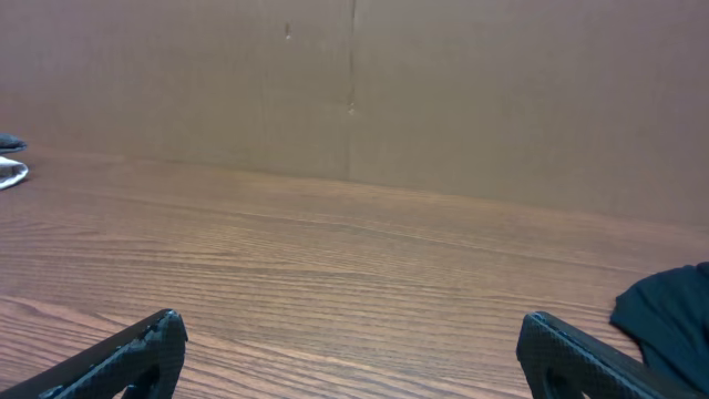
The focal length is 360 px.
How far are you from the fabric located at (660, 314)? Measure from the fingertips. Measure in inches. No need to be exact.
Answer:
17 in
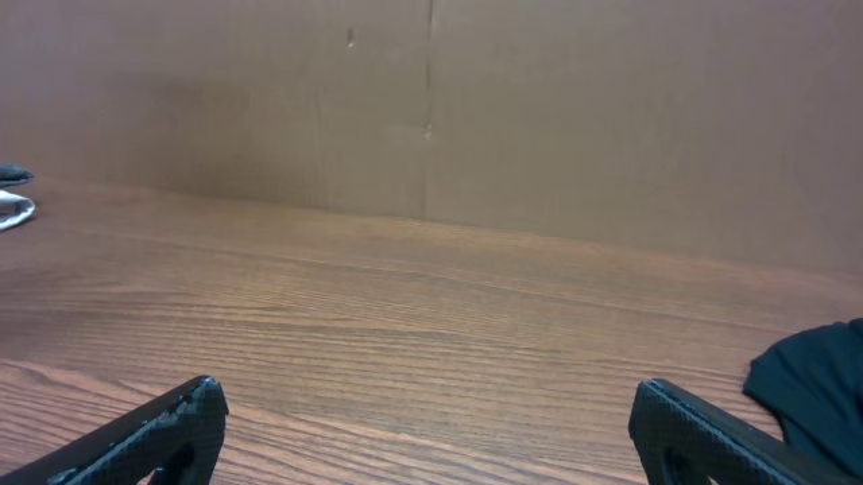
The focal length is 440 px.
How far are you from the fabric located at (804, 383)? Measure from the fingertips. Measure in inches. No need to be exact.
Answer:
17 in
